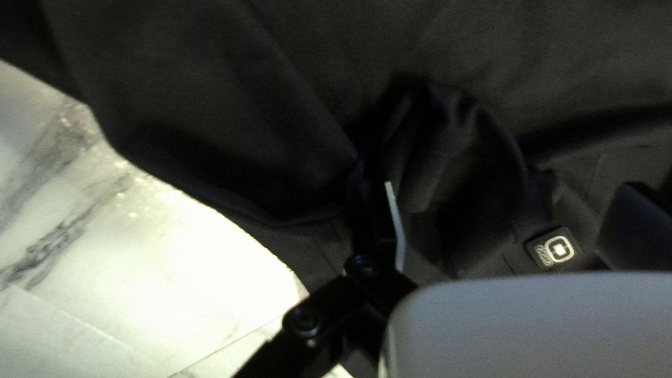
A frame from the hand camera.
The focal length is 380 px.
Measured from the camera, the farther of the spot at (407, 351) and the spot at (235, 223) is the spot at (235, 223).
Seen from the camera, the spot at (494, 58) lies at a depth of 145 mm.
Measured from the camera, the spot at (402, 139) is 150 mm away.
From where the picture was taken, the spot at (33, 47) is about 105 mm away.
